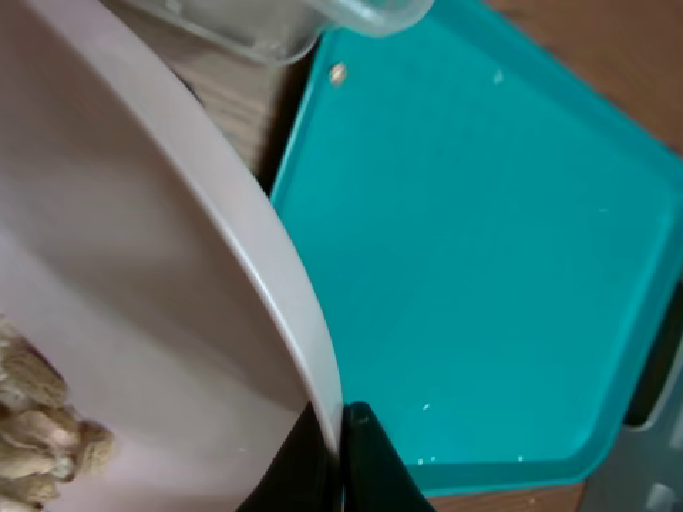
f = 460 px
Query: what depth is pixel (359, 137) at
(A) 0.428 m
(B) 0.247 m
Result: B
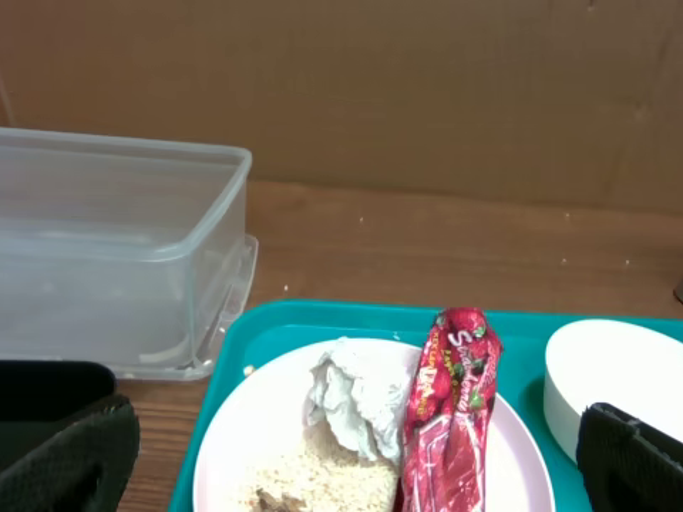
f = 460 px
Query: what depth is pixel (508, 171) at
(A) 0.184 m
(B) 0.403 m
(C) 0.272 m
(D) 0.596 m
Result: D
